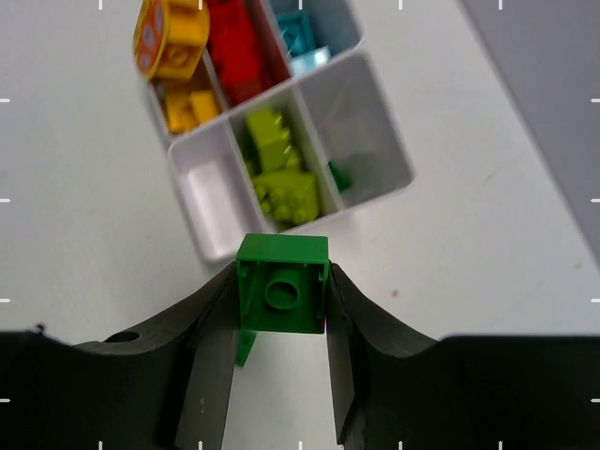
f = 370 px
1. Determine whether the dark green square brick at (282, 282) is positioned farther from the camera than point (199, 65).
no
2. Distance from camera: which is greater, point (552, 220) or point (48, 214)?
point (552, 220)
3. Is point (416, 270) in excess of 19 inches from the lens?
no
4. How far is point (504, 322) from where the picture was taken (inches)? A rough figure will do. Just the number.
15
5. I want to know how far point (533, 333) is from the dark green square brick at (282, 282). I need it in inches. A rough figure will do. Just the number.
14
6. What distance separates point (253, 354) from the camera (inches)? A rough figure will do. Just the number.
13
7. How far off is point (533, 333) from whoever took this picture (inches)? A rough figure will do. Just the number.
15
